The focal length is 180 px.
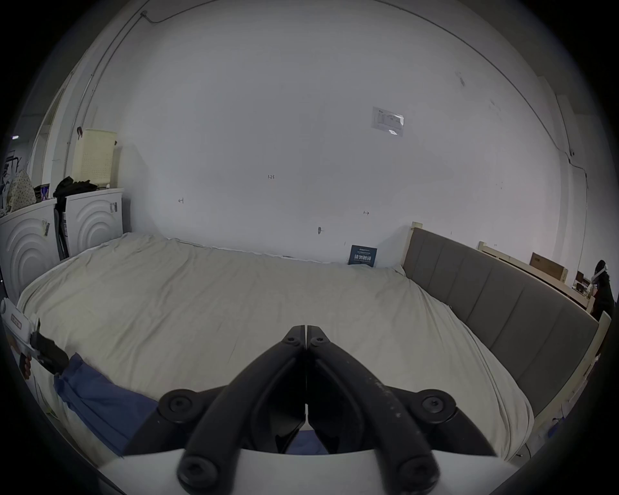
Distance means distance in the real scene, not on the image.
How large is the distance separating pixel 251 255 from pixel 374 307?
0.710 m

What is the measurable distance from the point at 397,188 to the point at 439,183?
1.188 feet

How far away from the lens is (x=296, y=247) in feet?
3.754

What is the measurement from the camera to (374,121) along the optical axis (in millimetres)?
930

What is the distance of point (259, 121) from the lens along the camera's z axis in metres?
0.919

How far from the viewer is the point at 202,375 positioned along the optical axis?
0.913ft

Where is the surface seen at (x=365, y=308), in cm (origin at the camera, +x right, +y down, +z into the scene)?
(20.5, 22.0, 62.8)

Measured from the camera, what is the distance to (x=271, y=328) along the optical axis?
1.541 ft

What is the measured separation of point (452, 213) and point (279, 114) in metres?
1.382

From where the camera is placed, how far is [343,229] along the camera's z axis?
1120mm

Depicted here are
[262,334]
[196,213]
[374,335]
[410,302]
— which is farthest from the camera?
[196,213]

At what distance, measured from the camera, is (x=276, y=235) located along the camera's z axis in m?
1.121

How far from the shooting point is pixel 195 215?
3.509 feet

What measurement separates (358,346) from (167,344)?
0.493 m

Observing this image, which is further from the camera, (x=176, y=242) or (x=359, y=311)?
(x=176, y=242)

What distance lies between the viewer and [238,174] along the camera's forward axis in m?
1.011

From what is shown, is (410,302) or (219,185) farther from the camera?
(219,185)

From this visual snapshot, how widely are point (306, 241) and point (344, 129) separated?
74.0 centimetres

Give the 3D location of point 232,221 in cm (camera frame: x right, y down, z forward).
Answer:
(-48.8, -16.8, 108.9)

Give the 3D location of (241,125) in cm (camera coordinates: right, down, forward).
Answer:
(-42.1, -76.1, 92.2)

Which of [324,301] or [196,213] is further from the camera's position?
[196,213]

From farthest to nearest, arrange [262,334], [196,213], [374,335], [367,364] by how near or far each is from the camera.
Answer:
[196,213]
[374,335]
[262,334]
[367,364]

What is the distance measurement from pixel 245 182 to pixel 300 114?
21.29 inches
